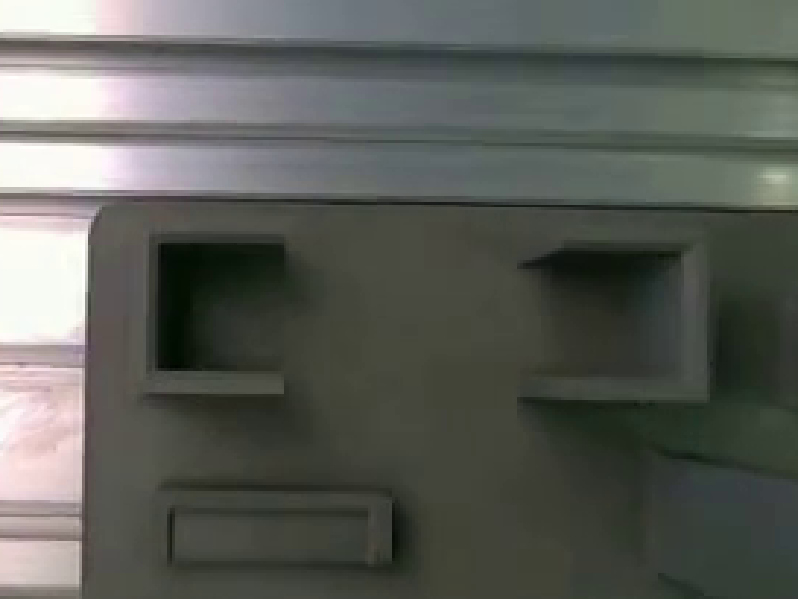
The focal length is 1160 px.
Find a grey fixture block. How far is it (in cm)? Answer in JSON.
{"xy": [232, 527], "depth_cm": 27.8}
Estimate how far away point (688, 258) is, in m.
0.255
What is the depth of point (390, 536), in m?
0.279
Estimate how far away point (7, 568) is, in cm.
29.6
